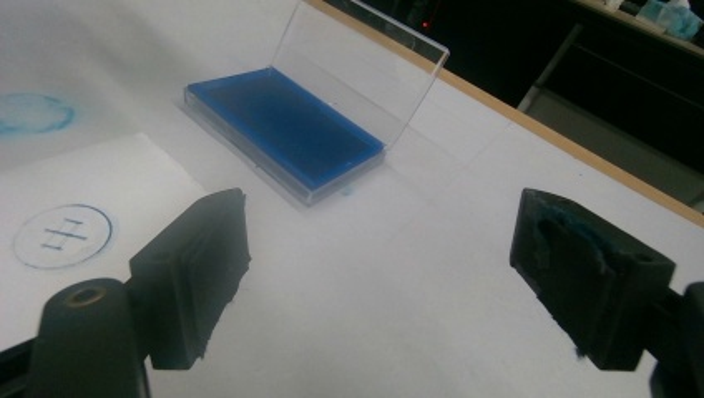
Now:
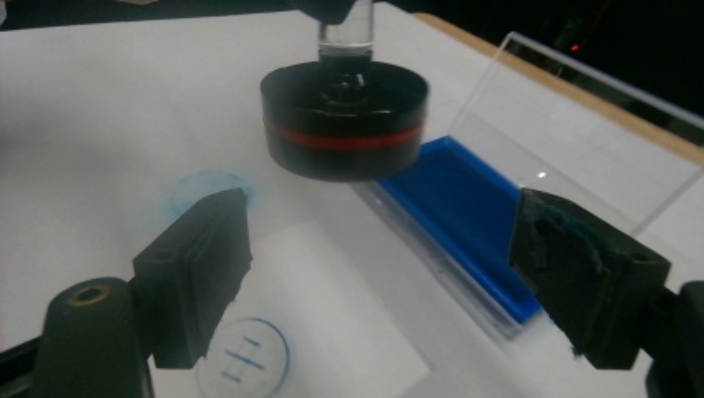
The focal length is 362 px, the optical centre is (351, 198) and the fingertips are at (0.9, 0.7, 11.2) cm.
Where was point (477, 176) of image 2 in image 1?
[294, 97]
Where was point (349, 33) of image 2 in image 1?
out of view
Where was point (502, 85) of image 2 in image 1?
[312, 23]
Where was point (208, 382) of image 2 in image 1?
[26, 251]
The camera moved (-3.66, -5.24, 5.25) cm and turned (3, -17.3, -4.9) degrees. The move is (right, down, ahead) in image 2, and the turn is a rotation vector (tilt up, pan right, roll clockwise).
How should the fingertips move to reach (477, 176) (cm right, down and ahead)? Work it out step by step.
In image 1: (294, 97)
Lens distortion: small
Without the rotation = (294, 97) rotated by (-3, 17.3, 4.9) degrees = (412, 117)
Shift in x = 412 - 477 = -65 px
Pixels from centre = 412 - 351 = 61 px
Depth = (focal length * move right - pixels from centre * move ahead) / shift = (362 * (-3.66) - 61 * 5.25) / (-65) = (-1324.92 - 320.25) / (-65) = -1645.17 / (-65) = 25.3 cm
Right of the camera = (x - centre x) * depth / focal length = (477 - 351) * 25.3 / 362 = 8.8 cm
Down from the camera = (y - centre y) * depth / focal length = (176 - 198) * 25.3 / 362 = -1.5 cm
From the fingertips = (right, down, depth) - fingertips = (8.8, -1.5, 25.3) - (0.9, 0.7, 11.2) = (7.9, -2.2, 14.1) cm
Between the fingers? no
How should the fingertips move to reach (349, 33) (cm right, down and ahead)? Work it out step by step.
In image 1: out of view, so can't triangulate
Depth ≈ 10.5 cm
Right of the camera = (x - centre x) * depth / focal length = (349 - 351) * 10.5 / 362 = -0.1 cm
Down from the camera = (y - centre y) * depth / focal length = (33 - 198) * 10.5 / 362 = -4.8 cm
From the fingertips = (right, down, depth) - fingertips = (-0.1, -4.8, 10.5) - (0.9, 0.7, 11.2) = (-1.0, -5.5, -0.7) cm
Between the fingers? no
